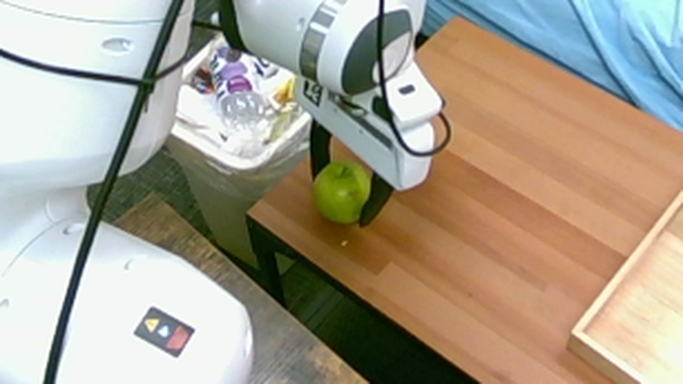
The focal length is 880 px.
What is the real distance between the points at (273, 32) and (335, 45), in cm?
6.5
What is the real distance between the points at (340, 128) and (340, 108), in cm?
2.5
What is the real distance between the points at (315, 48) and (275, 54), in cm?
4.8
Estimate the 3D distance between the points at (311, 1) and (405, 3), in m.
0.098
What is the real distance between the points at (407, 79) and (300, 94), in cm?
16.8
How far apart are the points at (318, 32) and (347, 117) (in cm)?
20.0
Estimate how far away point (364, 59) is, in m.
0.818
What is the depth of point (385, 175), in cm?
98.8
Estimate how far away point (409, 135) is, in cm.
93.2
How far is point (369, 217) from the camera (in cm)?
104.1
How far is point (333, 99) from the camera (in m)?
1.015
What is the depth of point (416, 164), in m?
0.951
